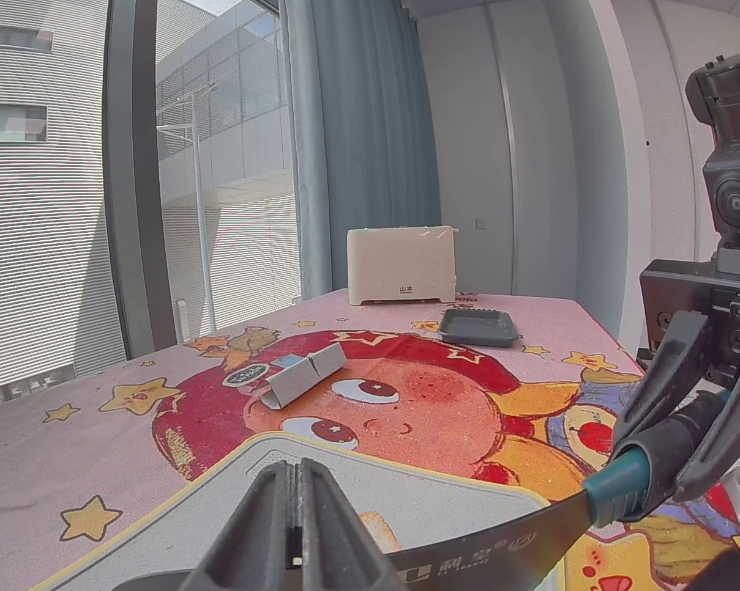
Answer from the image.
Which is nearer to us in this shot, the toaster near x=399, y=265 or the small dark tray near x=482, y=328?
Answer:
the small dark tray
Pixel x=398, y=48 closer than 80 centimetres to the lens? Answer yes or no.
Answer:
no
Need depth of pixel x=514, y=183 from the camera. Roughly is fine. Say it as you would aloud.
Answer:
two hundred forty-nine centimetres
How far is pixel x=463, y=230 from me, looking through this camera? Roughly is fine. Say it as you would aloud.
Answer:
two hundred seventy-two centimetres
what depth is pixel x=377, y=24 at
Roughly is fine. Say it as you would aloud.
Answer:
one hundred fifty-four centimetres
